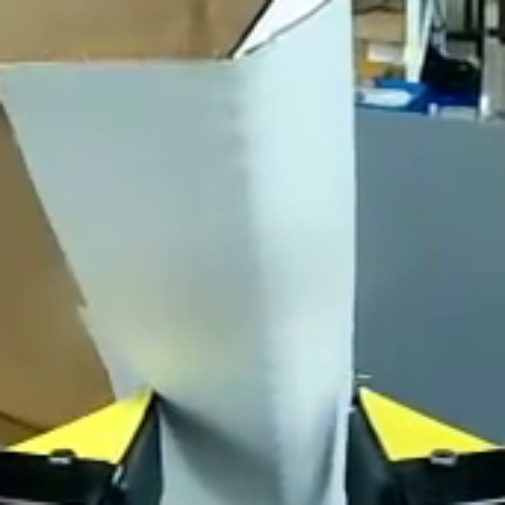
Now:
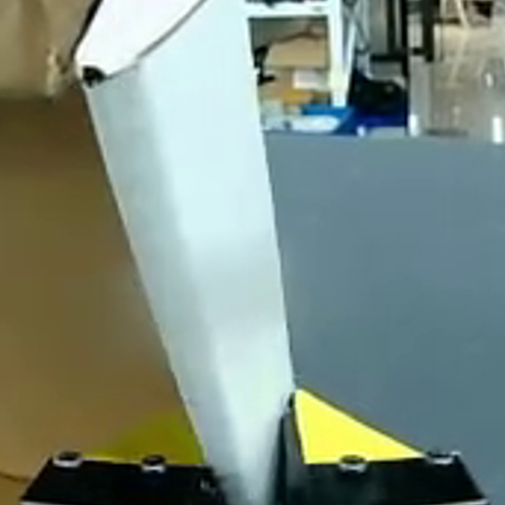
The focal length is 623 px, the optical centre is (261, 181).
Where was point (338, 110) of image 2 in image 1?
[410, 86]
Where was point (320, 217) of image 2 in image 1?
[388, 189]
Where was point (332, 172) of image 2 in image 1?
[402, 151]
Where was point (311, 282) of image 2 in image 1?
[376, 249]
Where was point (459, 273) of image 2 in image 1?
out of view
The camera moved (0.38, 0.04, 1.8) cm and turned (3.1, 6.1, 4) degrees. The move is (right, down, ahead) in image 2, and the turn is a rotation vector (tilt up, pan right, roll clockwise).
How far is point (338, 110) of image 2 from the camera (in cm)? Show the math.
Match in image 1: (410, 86)
Lens distortion: small
Corrected for the turn = (410, 86) rotated by (-3.1, -6.1, -4) degrees = (335, 114)
Disparity in y = 114 − 110 = 4 px, too small to triangulate
Depth ≈ 246.2 cm
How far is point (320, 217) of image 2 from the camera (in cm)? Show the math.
Match in image 1: (388, 189)
Lens distortion: small
Corrected for the turn = (388, 189) rotated by (-3.1, -6.1, -4) degrees = (322, 216)
Disparity in x = 322 − 320 = 2 px, too small to triangulate
Depth ≈ 34.3 cm
